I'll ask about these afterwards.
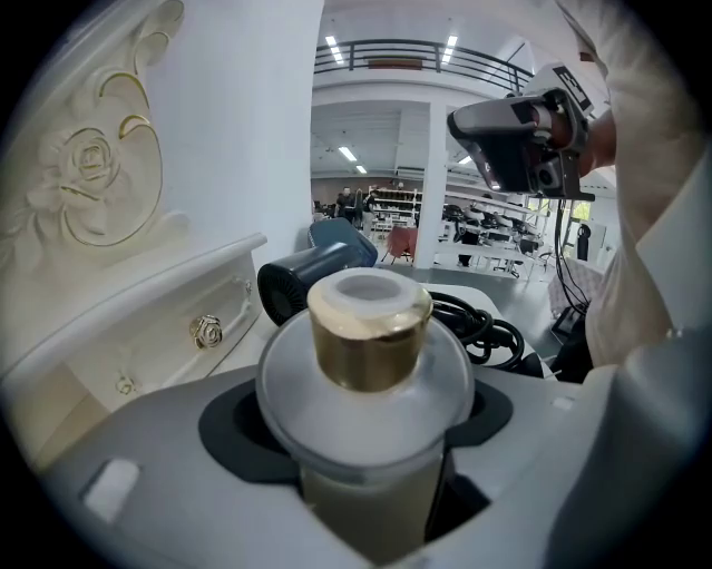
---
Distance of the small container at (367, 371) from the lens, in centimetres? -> 7.0
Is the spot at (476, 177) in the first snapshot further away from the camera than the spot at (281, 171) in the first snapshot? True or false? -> true
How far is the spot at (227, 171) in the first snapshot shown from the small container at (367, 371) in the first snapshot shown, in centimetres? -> 38.5
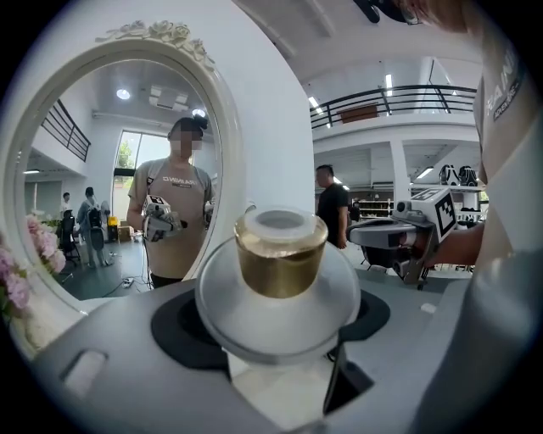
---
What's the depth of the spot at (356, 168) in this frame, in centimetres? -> 342.6
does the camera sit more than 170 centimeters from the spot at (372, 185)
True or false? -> true
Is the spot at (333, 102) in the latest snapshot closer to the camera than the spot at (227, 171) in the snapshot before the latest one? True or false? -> false
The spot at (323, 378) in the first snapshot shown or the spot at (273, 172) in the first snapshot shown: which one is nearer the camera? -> spot at (323, 378) in the first snapshot shown
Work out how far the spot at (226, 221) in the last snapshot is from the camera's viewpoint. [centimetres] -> 25.5
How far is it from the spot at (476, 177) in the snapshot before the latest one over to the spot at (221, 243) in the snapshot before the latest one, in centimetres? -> 518.0
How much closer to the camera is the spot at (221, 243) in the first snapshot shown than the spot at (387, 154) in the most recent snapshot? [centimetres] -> 195.1
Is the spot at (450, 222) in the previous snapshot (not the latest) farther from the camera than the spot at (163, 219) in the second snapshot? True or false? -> true
